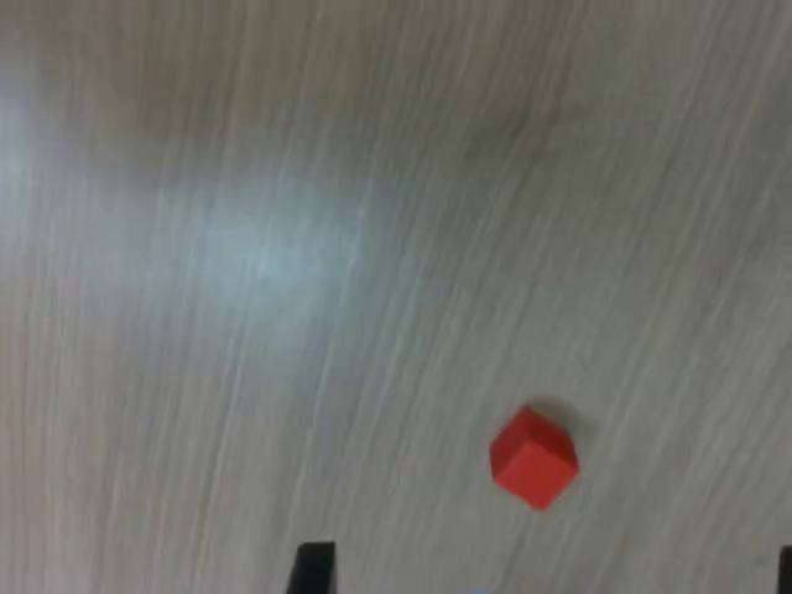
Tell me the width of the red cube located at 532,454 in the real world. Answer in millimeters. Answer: ~33 mm
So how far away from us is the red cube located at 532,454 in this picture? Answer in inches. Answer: ~11.9 in
